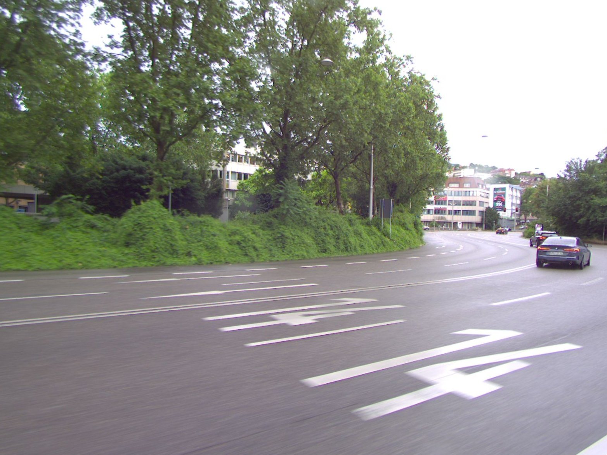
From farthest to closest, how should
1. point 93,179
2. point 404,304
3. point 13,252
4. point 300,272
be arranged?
point 93,179, point 13,252, point 300,272, point 404,304

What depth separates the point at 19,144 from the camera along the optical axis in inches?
733

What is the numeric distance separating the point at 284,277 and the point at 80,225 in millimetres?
11405

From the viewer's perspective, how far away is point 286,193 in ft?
76.1

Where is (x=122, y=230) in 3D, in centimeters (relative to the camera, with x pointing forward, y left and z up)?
(1770, 843, -15)

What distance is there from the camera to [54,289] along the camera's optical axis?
9.32m

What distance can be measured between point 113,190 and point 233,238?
15968mm

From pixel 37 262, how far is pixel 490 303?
16.1 metres

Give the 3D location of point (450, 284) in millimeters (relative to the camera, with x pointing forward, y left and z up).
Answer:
(10748, -4116, -1544)

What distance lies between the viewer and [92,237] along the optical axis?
17.4 m

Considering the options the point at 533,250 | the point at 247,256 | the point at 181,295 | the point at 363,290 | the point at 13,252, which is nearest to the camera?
the point at 181,295

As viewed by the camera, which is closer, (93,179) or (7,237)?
(7,237)

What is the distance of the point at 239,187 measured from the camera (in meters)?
57.3

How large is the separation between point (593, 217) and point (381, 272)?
53.8 meters

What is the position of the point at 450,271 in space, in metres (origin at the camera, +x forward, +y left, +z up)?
(14.37, -5.53, -1.59)

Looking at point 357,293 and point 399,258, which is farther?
point 399,258

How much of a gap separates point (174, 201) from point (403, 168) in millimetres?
23723

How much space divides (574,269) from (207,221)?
17.2 meters

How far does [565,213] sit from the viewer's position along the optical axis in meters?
55.1

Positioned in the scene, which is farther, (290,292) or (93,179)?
(93,179)

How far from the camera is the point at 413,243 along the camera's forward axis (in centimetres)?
3700

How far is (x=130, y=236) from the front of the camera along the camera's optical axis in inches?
695

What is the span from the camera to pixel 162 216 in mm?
18414
